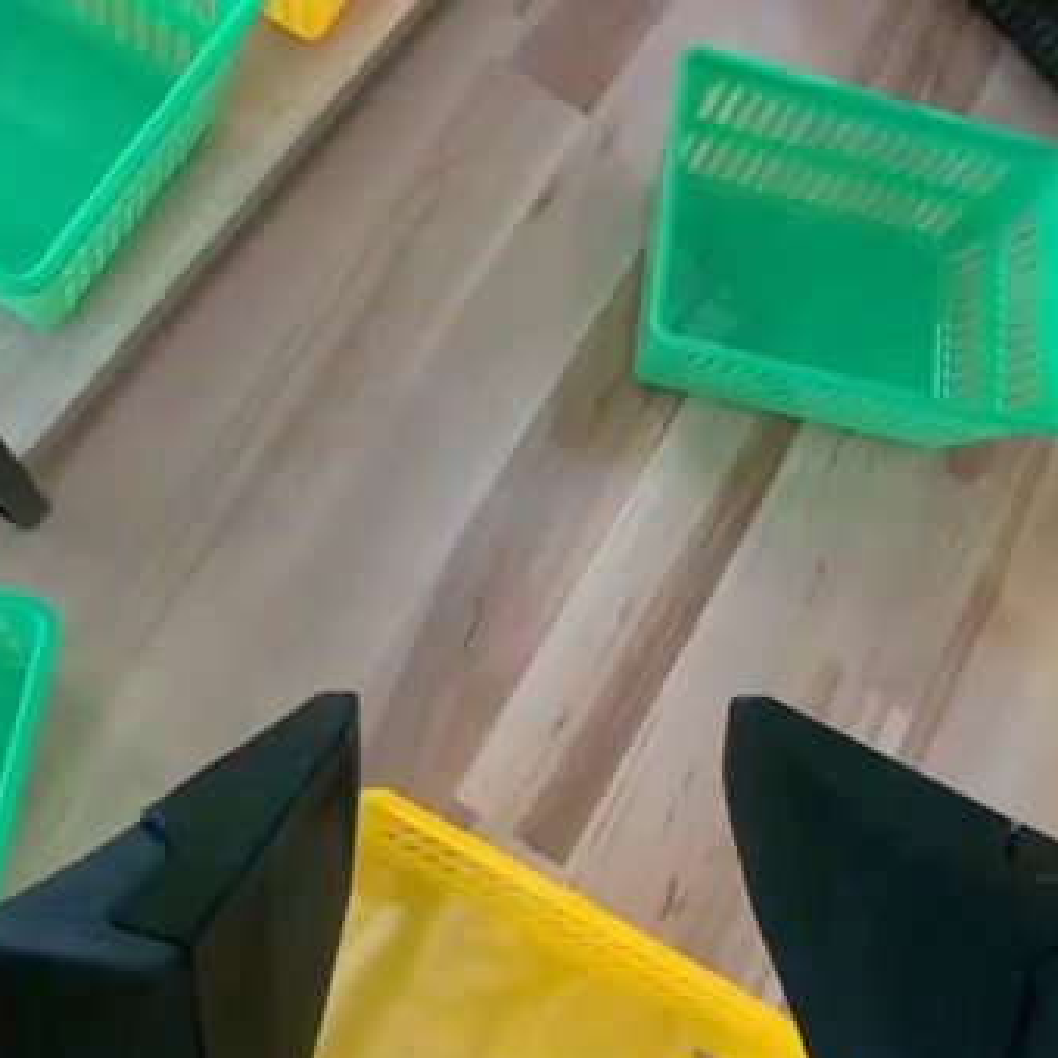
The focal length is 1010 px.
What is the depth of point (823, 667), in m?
0.365
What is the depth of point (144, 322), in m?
0.300
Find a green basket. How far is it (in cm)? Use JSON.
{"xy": [860, 269], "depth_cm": 40.0}
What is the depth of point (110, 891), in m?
0.064
